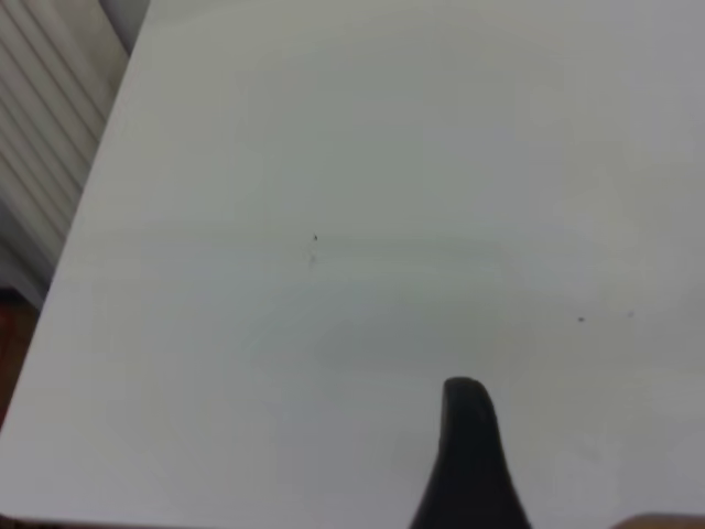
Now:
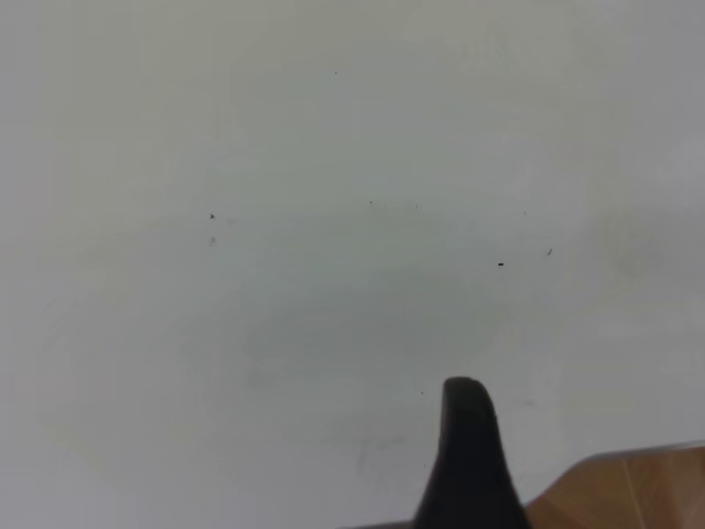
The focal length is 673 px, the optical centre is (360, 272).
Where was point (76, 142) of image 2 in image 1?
[202, 150]
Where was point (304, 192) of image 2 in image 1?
[398, 220]
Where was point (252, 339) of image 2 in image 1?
[333, 348]
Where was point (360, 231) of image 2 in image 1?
[445, 263]
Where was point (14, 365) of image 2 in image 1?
[124, 339]
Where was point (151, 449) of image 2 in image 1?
[231, 432]
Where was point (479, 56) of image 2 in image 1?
[582, 113]
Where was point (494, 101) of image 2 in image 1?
[590, 157]
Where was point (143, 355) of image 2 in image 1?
[235, 347]
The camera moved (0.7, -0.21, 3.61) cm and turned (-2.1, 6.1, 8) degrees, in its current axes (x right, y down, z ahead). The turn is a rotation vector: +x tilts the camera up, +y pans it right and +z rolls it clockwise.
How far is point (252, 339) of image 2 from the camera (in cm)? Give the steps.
Match in image 1: (333, 348)
Lens distortion: small
With the camera's turn undone = (333, 348) rotated by (2.1, -6.1, -8) degrees = (270, 332)
Disparity in x = 270 − 252 = 18 px
Pixels from centre = 270 − 360 = -90 px
Depth = (focal length × move right − pixels from centre × move ahead) ÷ disparity = (673 × 0.7 − (-90) × 3.61) ÷ 18 = (471.1 − (-324.9)) ÷ 18 = 796 ÷ 18 = 44.2 cm
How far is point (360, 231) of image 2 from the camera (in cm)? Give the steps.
Match in image 1: (445, 263)
Lens distortion: small
With the camera's turn undone = (445, 263) rotated by (2.1, -6.1, -8) degrees = (369, 232)
Disparity in x = 369 − 360 = 9 px, too small to triangulate
Depth ≈ 47.9 cm
